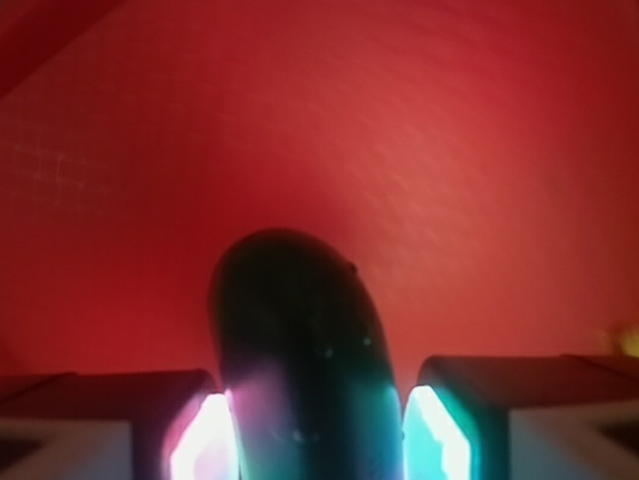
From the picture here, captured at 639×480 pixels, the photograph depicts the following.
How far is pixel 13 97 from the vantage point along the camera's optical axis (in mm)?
127

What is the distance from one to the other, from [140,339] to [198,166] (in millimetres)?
70

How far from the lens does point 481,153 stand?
14.0 centimetres

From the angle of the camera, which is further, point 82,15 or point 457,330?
point 457,330

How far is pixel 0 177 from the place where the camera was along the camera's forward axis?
5.20 inches

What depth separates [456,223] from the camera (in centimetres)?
14.6

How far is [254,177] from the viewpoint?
0.137m

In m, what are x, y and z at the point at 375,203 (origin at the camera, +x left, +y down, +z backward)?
(-0.020, -0.013, -0.142)

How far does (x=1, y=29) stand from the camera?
0.367ft

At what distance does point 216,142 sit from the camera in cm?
13.4

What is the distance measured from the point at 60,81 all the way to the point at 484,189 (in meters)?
0.152

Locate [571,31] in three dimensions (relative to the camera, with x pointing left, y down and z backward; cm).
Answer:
(-8.7, -7.2, -13.3)

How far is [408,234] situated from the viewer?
0.145 metres

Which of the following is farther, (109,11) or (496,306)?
(496,306)

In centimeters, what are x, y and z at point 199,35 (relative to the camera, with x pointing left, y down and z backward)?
(3.9, -6.7, -12.6)

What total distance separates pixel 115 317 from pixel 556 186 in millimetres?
172

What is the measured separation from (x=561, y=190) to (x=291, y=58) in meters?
0.108

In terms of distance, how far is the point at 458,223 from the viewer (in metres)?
0.146

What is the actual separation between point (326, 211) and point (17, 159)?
0.112 metres

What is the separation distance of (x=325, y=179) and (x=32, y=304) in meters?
0.122
